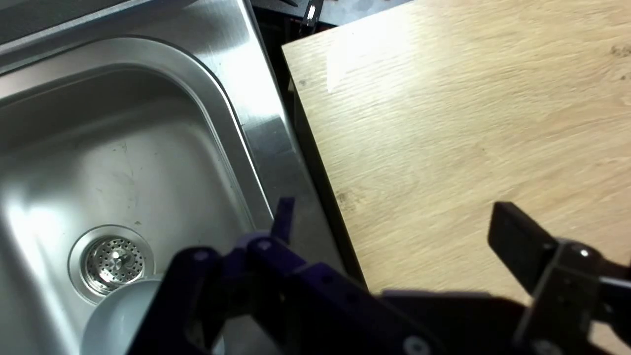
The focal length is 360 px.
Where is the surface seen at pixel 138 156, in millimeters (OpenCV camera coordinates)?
(-248, -29, 499)

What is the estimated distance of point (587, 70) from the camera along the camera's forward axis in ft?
1.26

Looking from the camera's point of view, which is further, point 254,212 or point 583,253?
point 254,212

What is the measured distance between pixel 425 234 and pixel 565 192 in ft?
0.52

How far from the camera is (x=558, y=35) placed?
0.38m

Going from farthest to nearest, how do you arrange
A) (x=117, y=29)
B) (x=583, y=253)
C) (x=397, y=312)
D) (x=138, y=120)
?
(x=138, y=120) → (x=117, y=29) → (x=583, y=253) → (x=397, y=312)

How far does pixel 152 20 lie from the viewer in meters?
0.36

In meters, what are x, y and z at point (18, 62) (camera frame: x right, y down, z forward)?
(-0.287, -0.110, 0.347)

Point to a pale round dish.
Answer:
(116, 315)

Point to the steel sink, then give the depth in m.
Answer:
(217,93), 0.366 m

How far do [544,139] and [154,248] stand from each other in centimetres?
50.6

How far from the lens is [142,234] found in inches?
19.95

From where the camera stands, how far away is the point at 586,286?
9.1cm

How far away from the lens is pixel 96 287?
506mm

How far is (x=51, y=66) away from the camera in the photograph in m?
0.35

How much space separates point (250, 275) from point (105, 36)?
1.161 ft

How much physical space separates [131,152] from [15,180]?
156mm

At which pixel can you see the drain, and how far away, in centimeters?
(116,262), 50.6 centimeters

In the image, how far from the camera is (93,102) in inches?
15.88

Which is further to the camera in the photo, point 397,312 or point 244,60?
point 244,60

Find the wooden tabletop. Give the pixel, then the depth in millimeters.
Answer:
(469, 123), 374 millimeters
